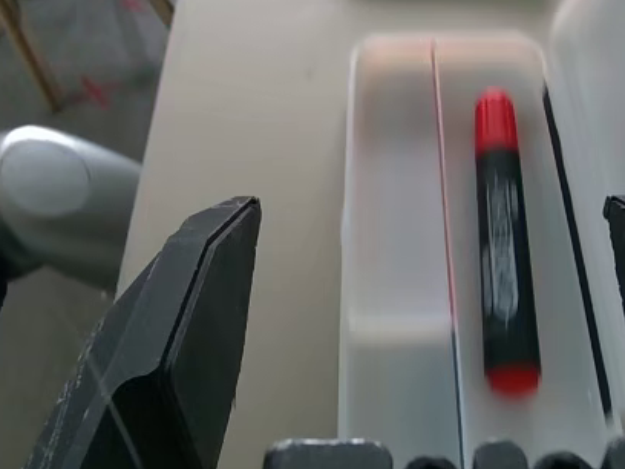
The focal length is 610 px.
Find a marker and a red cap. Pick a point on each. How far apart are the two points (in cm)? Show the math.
Marker: at (512, 364), depth: about 19.0 cm
Red cap: at (495, 126), depth: about 24.5 cm
Gap in the image plane: about 8.0 cm
Depth gap = 24.5 - 19.0 = 5.5 cm
Distance = sqrt(gap in the image plane^2 + depth gap^2) = sqrt(8.0^2 + 5.5^2) = 9.7 cm
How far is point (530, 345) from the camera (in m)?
0.193
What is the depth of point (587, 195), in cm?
22.3
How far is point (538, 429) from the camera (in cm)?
18.8
